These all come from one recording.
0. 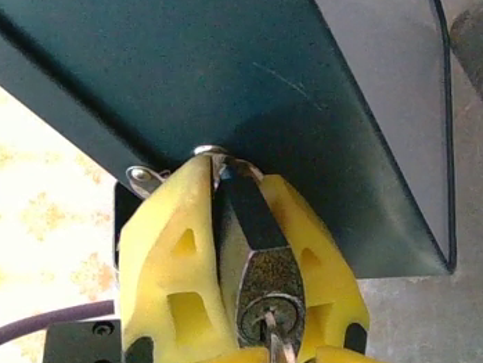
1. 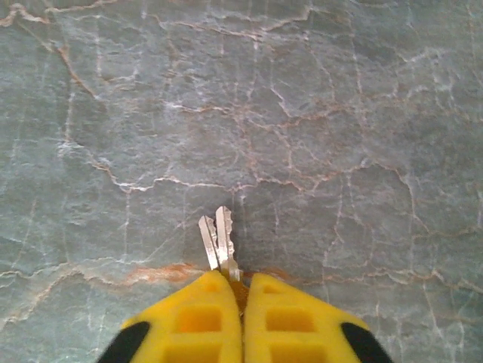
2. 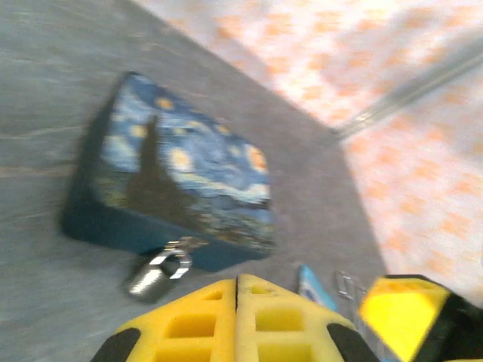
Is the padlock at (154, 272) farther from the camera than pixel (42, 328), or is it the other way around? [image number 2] The padlock at (154, 272).
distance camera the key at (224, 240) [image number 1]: 3.8 in.
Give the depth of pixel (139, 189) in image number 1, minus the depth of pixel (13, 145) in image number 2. -5.0 in.
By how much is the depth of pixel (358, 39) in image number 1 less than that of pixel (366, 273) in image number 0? 2.5 in.
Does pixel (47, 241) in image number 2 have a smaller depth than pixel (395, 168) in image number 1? Nope.
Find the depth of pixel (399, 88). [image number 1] 4.1 in.
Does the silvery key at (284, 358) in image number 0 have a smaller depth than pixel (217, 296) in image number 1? Nope.
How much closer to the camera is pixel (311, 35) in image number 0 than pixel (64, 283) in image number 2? 4.6 in.
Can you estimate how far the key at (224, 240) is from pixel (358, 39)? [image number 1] 3.4 in.
